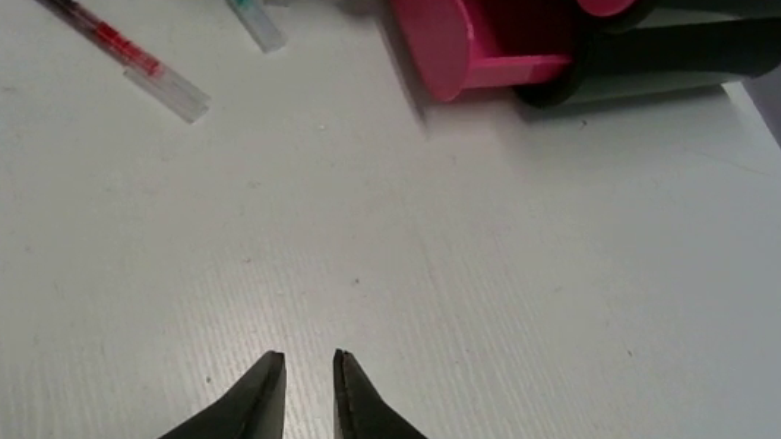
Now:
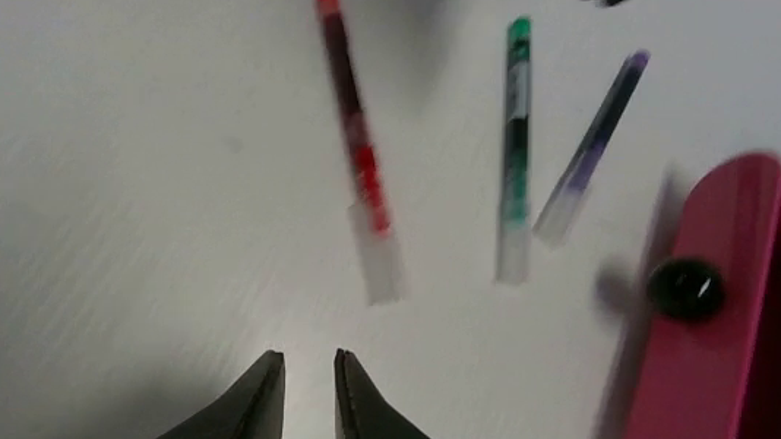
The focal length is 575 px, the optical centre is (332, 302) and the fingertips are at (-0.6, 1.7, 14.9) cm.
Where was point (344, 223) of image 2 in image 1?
[127, 84]
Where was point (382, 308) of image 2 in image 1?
[200, 119]
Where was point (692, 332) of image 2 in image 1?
out of view
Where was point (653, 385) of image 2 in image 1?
[416, 38]
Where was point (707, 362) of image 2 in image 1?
out of view
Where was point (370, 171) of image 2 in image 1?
[116, 38]
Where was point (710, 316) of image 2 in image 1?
out of view
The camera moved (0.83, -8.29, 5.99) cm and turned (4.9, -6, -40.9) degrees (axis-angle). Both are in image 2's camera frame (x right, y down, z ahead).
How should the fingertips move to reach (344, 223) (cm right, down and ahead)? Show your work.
Same point in image 1: (127, 84)
Lens distortion: small
Corrected for the turn = (127, 84) rotated by (-4.9, 6, 40.9) degrees = (358, 82)
Disparity in y = 82 − 223 = -141 px
Pixels from centre = 82 − 302 = -220 px
Depth = (focal length × move down − pixels from centre × move ahead) / disparity = (575 × (-8.29) − (-220) × 5.99) / (-141) = (-4766.75 − (-1317.8)) / (-141) = -3448.95 / (-141) = 24.5 cm
Right of the camera = (x − centre x) × depth / focal length = (344 − 332) × 24.5 / 575 = 0.5 cm
Down from the camera = (y − centre y) × depth / focal length = (223 − 302) × 24.5 / 575 = -3.4 cm
Offset = (right, down, depth) − fingertips = (0.5, -3.4, 24.5) − (-0.6, 1.7, 14.9) = (1.1, -5.1, 9.6) cm
Between the fingers? no
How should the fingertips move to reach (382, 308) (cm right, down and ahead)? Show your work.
Same point in image 1: (200, 119)
Lens distortion: small
Corrected for the turn = (200, 119) rotated by (-4.9, 6, 40.9) degrees = (389, 149)
Disparity in y = 149 − 308 = -159 px
Pixels from centre = 149 − 302 = -153 px
Depth = (focal length × move down − pixels from centre × move ahead) / disparity = (575 × (-8.29) − (-153) × 5.99) / (-159) = (-4766.75 − (-916.47)) / (-159) = -3850.28 / (-159) = 24.2 cm
Right of the camera = (x − centre x) × depth / focal length = (382 − 332) × 24.2 / 575 = 2.1 cm
Down from the camera = (y − centre y) × depth / focal length = (308 − 302) × 24.2 / 575 = 0.3 cm
Offset = (right, down, depth) − fingertips = (2.1, 0.3, 24.2) − (-0.6, 1.7, 14.9) = (2.7, -1.4, 9.3) cm
Between the fingers? no
